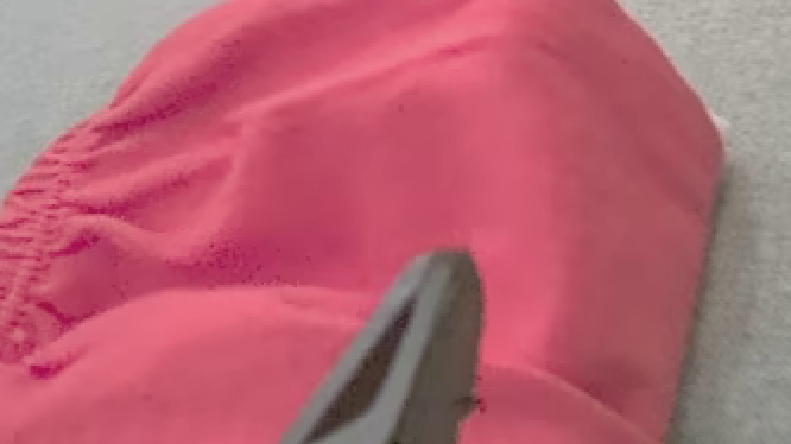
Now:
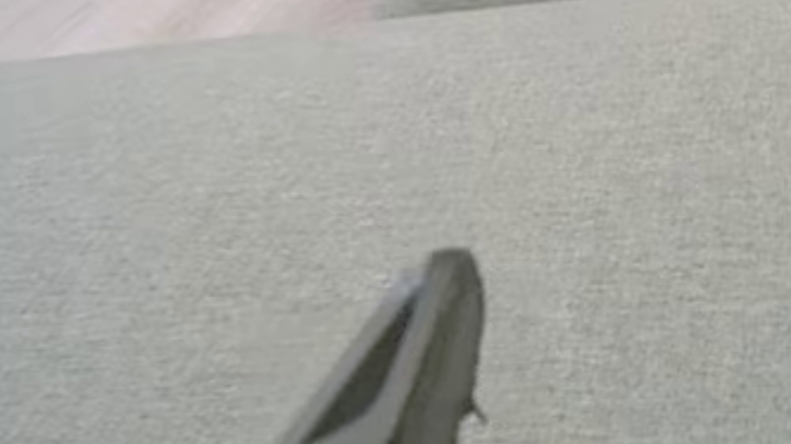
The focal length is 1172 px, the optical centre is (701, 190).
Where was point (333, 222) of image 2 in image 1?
out of view
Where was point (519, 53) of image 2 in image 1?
out of view
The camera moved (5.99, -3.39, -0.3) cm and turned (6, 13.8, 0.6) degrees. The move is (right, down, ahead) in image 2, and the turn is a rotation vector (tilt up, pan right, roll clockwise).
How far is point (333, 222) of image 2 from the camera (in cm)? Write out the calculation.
Match in image 1: out of view, so can't triangulate
Depth by eye ≈ 27.3 cm
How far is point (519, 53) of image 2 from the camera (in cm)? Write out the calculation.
Match in image 1: out of view, so can't triangulate
Depth by eye ≈ 35.0 cm
